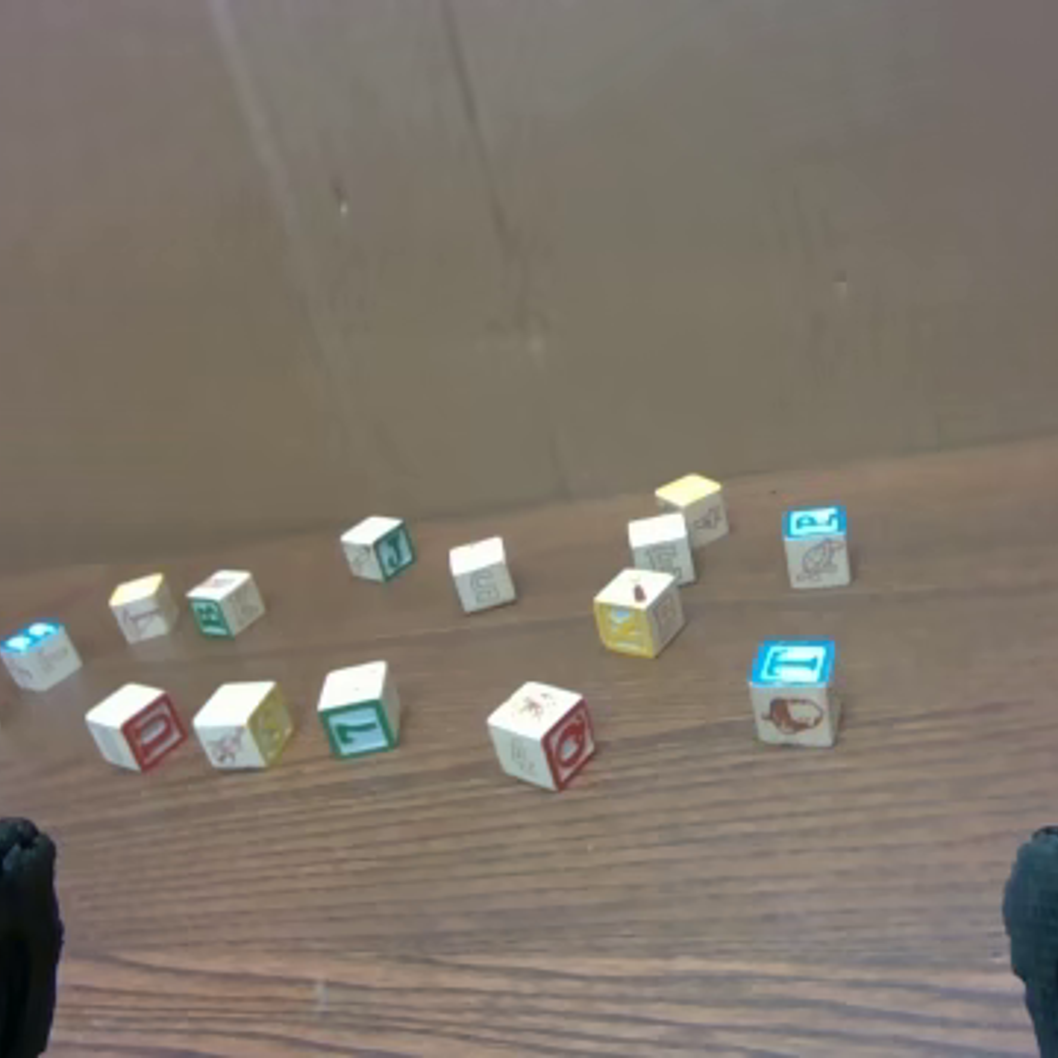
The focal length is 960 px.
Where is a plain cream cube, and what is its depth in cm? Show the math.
Position in the image: (239, 721)
Edge pixels: (195, 725), (292, 725)
Size in the image = 292 - 195 = 97 px
Real size ≈ 4.5 cm
Depth = focal length * real size / size in the image = 960 * 4.5 / 97 = 44.5 cm
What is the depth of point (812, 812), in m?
0.349
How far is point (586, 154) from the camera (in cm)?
56.0
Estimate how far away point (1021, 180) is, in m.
0.519
